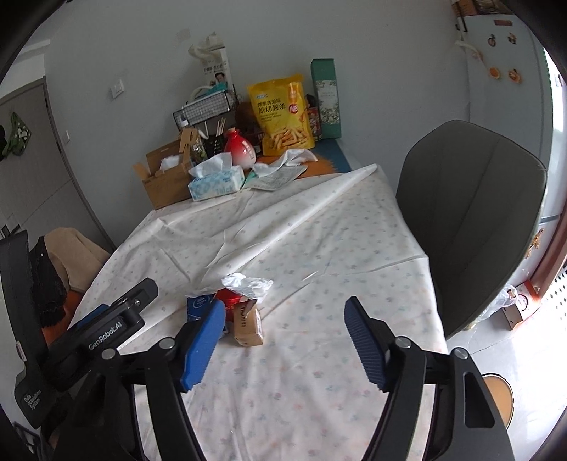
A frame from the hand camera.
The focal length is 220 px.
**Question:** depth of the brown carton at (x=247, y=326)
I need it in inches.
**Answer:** 8.7 in

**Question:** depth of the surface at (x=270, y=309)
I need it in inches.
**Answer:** 10.6 in

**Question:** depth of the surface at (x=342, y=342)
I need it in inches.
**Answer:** 8.5 in

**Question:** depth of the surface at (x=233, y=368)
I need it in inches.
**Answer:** 8.5 in

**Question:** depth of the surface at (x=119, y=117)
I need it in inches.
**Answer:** 32.3 in

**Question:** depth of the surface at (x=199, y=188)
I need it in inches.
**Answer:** 21.3 in

